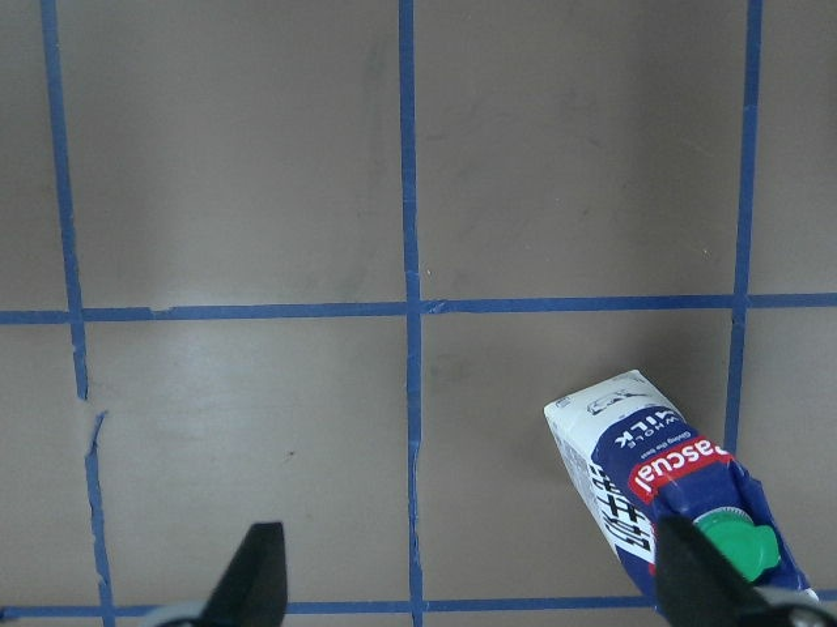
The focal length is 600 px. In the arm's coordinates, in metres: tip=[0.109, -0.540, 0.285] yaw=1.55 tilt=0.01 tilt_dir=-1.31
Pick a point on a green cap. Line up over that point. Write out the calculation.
Green cap: at (748, 545)
Going straight down, the gripper lands at: (442, 355)
Error right in the image: about 0.130 m
Error up in the image: about -0.055 m
Image right, in the arm's axes = (cos(yaw), sin(yaw)) = (cos(1.55), sin(1.55)) = (0.021, 1.000)
Image up, in the arm's axes = (-sin(yaw), cos(yaw)) = (-1.000, 0.021)
Move = error right * image right + error up * image up = 0.130 * (0.021, 1.000) + (-0.055) * (-1.000, 0.021) = (0.058, 0.129) m
Target = tip + move = (0.109, -0.540) + (0.058, 0.129) = (0.167, -0.411) m
Length of the move = sqrt(0.058^2 + 0.129^2) = 0.141 m
Lined up already (within 0.02 m)? 0.141 >= 0.02, so no
